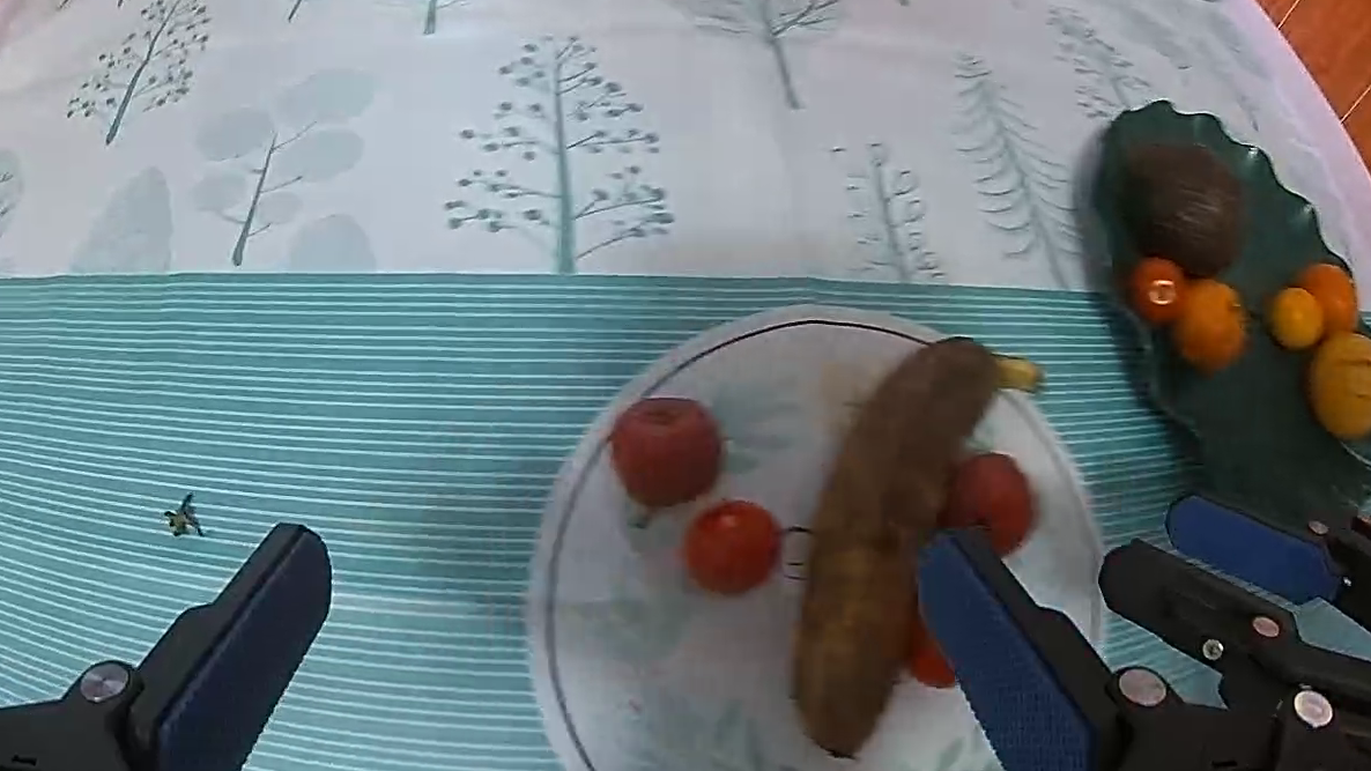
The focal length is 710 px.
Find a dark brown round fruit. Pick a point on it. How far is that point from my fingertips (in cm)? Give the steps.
Where the fingertips would meet: at (616, 516), depth ≈ 13.1 cm
Dark brown round fruit: at (664, 443), depth ≈ 19.4 cm
Ahead = object depth − fingertip depth = 19.4 − 13.1 = 6.3 cm
Right of the fingertips ≈ 1.3 cm
Down from the fingertips ≈ -0.4 cm
Straight-line distance = √(ahead² + right² + down²) = √(6.3² + 1.3² + (-0.4)²) = 6.4 cm
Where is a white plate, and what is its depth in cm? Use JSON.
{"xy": [676, 734], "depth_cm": 18.1}
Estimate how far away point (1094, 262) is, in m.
0.267
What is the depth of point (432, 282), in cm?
24.4
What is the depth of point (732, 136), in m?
0.283
